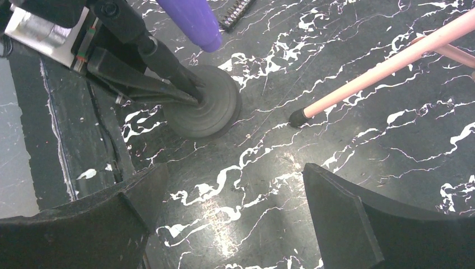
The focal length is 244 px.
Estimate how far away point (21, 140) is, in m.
0.38
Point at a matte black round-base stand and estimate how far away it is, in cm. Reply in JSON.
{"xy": [207, 106], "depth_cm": 32.3}
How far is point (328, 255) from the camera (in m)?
0.11
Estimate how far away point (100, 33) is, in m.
0.21
